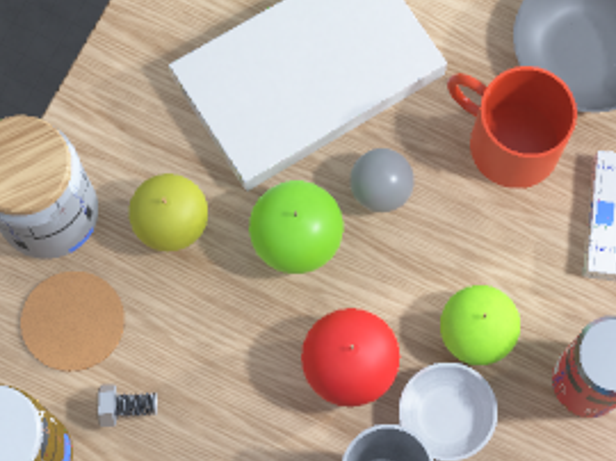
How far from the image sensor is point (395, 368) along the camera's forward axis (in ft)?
4.01

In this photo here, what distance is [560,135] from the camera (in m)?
1.31

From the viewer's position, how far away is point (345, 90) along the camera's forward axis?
4.306 ft

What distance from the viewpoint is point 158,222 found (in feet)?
4.10

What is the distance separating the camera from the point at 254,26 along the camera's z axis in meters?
1.33
